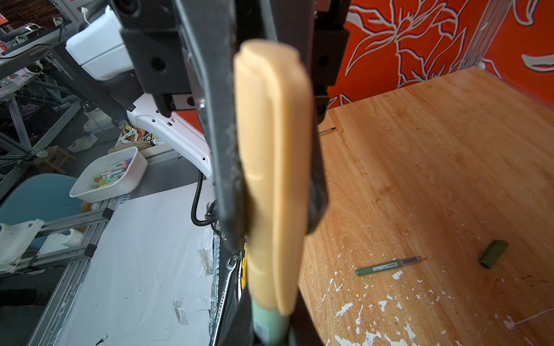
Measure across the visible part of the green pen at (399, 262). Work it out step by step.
Actual span ≈ 12.6 cm
Edges: (355, 273), (425, 257)
Apparent span = √((425 − 355)² + (273 − 257)²) = 72 px
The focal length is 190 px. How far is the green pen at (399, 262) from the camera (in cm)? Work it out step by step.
Depth = focal length × actual span / apparent span = 190 × 12.6 / 72 = 33.2 cm
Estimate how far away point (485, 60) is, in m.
0.601
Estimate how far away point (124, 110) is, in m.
0.328
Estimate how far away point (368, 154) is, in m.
0.518
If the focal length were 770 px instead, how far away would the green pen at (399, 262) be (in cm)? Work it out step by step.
Depth = focal length × actual span / apparent span = 770 × 12.6 / 72 = 134.8 cm
